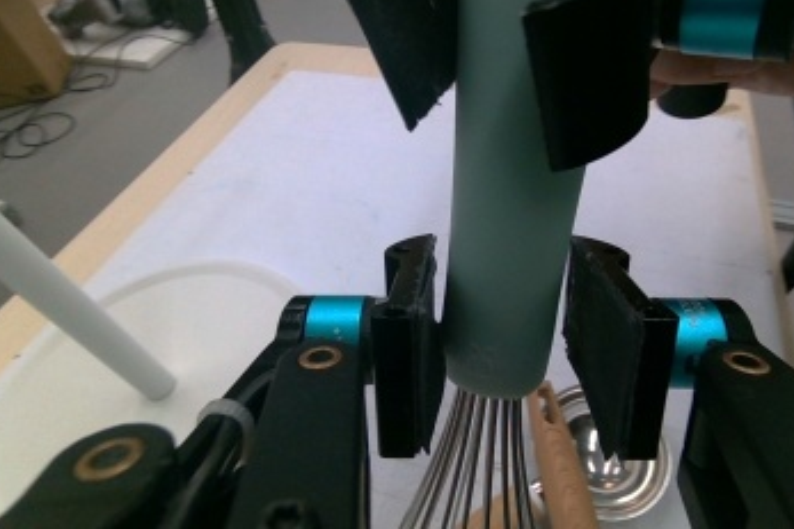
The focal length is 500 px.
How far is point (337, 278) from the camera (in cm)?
37.5
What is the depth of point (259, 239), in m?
0.407
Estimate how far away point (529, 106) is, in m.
0.074
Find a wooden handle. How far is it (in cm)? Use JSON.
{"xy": [561, 475], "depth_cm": 24.7}
